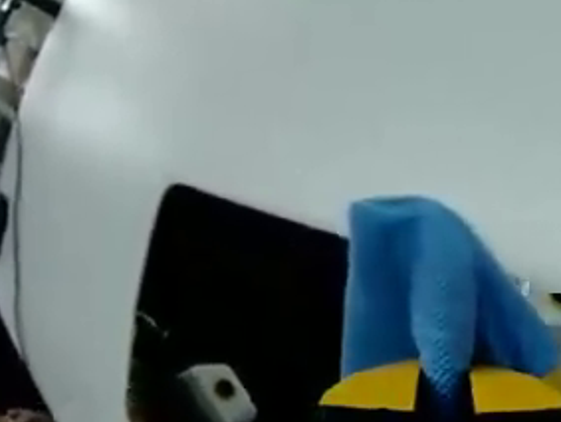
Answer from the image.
Who's closer to the camera, the spot at [546, 155] or the spot at [115, 282]?
The spot at [546, 155].
Give me the depth of the spot at [375, 147].
16.3 centimetres.
How far back from the lens is the spot at [429, 252]?
11.2 centimetres.
I need to know: is the spot at [423, 268] over 5 centimetres from the camera? Reply YES or NO.
YES.
